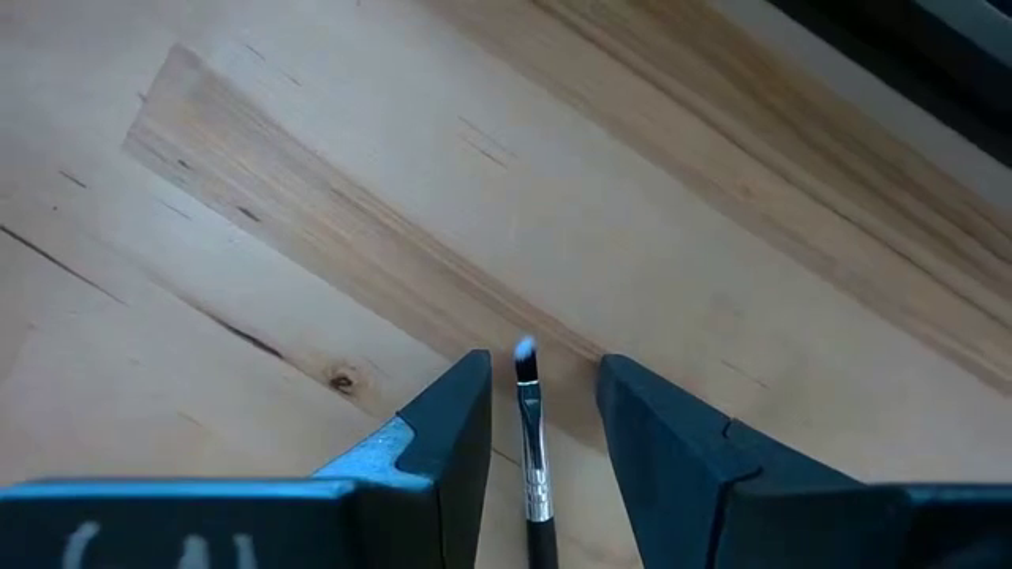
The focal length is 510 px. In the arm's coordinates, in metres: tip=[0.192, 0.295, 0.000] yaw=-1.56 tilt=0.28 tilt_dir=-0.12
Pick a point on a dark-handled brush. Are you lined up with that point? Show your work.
Dark-handled brush: at (532, 451)
Going straight down, the gripper lands at: (557, 379)
Offset right in the image ~ -0.005 m
Offset up in the image ~ -0.015 m
Image right, in the arm's axes = (cos(yaw), sin(yaw)) = (cos(-1.56), sin(-1.56)) = (0.011, -1.000)
Image up, in the arm's axes = (-sin(yaw), cos(yaw)) = (1.000, 0.011)
Move = offset right * image right + offset up * image up = -0.005 * (0.011, -1.000) + (-0.015) * (1.000, 0.011) = (-0.015, 0.005) m
Target = tip + move = (0.192, 0.295) + (-0.015, 0.005) = (0.177, 0.300) m
Distance to move = sqrt((-0.015)**2 + 0.005**2) = 0.016 m
Lined up (within 0.02 m)? 0.016 < 0.02, so yes
